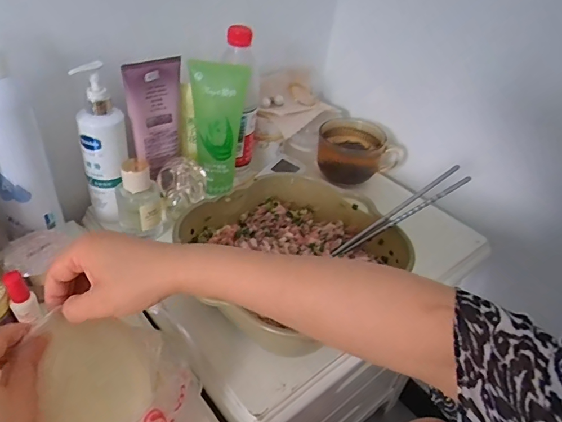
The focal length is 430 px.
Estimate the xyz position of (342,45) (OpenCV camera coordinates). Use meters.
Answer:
(0.113, -0.306, 0.811)

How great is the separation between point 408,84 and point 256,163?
0.963ft

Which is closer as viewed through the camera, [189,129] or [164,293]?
[164,293]

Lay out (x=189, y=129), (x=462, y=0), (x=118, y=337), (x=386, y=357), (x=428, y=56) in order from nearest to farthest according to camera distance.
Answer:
1. (x=386, y=357)
2. (x=118, y=337)
3. (x=462, y=0)
4. (x=189, y=129)
5. (x=428, y=56)

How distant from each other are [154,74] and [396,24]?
0.385 metres

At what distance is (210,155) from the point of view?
572 mm

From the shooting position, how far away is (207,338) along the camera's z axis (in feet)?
1.436

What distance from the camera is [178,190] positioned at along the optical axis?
544 millimetres

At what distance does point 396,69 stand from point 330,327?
56.9 centimetres

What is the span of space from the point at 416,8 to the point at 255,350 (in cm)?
50.4

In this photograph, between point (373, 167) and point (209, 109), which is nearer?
point (209, 109)

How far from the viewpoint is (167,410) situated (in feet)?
1.110

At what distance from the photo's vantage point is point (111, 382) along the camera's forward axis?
33.8 centimetres

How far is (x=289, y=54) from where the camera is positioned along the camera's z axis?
0.721m

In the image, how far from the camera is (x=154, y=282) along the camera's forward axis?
0.314 meters

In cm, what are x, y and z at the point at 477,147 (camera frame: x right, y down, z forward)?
(33.5, -10.7, 75.2)

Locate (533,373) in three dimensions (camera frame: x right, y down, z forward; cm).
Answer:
(14.5, 9.3, 25.1)

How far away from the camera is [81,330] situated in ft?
1.117

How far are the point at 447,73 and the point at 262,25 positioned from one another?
11.72 inches

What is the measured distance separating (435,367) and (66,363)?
0.898ft

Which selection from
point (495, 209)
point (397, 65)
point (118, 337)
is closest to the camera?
point (118, 337)

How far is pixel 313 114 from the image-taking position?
26.43 inches
